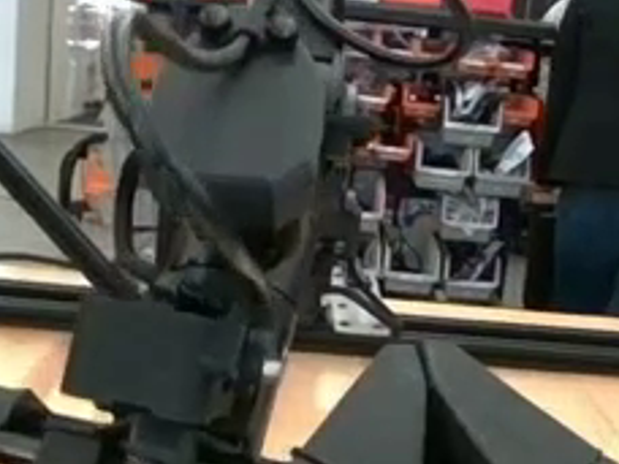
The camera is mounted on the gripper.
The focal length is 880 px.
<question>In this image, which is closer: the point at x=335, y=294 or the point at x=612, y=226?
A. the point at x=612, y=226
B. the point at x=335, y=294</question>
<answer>B</answer>
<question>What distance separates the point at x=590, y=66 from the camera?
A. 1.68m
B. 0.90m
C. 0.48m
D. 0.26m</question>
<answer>A</answer>
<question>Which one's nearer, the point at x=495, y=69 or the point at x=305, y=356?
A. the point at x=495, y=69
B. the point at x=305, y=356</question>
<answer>B</answer>
